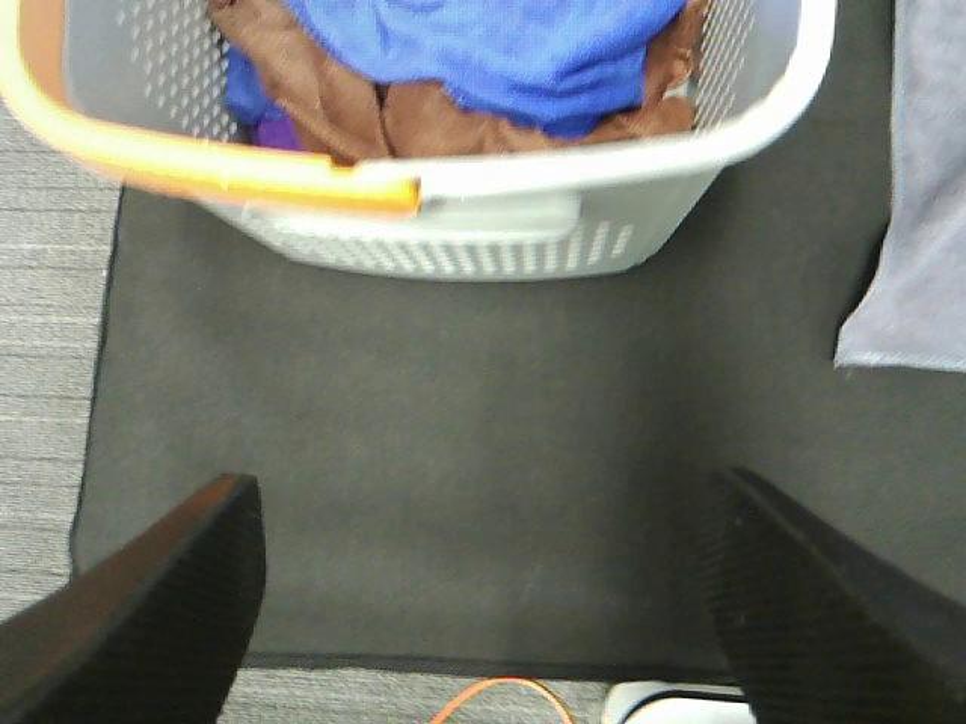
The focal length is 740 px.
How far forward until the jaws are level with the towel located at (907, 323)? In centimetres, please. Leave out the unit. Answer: 25.7
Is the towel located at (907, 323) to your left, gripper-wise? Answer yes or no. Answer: No
